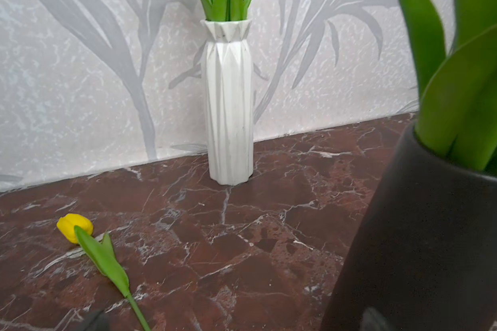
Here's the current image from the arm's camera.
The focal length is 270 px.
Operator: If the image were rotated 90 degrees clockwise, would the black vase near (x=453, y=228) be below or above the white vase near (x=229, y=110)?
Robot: below
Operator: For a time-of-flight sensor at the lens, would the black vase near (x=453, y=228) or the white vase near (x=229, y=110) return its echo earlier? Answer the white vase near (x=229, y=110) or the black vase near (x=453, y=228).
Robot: the black vase
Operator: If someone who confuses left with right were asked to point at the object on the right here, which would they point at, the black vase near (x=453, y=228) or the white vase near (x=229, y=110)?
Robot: the white vase
